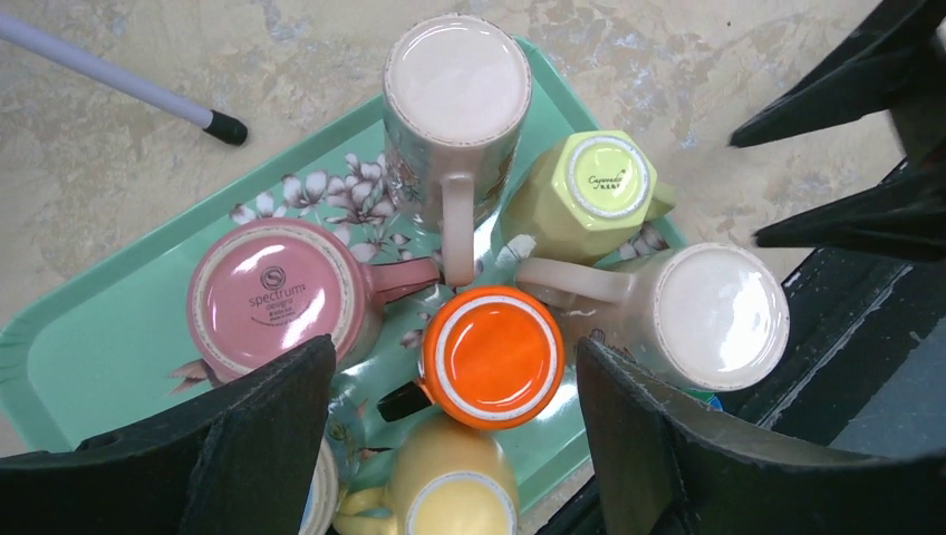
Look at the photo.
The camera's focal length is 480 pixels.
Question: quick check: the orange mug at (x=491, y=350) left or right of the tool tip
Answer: right

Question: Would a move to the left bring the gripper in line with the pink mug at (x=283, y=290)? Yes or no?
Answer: yes

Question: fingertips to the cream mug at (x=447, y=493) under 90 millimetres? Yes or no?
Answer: no

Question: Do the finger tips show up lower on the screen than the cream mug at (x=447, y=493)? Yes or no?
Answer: no

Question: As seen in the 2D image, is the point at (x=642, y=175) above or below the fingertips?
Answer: above

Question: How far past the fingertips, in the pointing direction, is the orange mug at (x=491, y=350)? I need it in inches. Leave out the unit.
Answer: 2.6

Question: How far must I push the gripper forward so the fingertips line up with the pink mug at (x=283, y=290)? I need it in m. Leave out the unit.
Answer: 0.069

